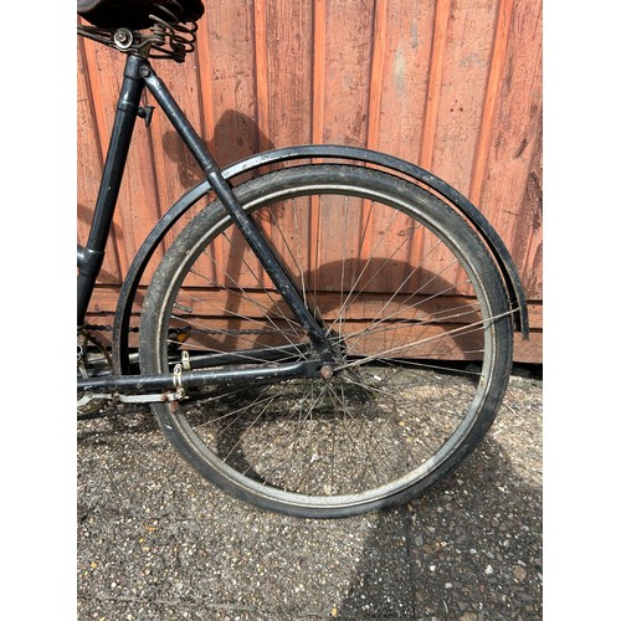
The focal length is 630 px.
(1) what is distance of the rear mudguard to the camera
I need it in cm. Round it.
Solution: 102 cm
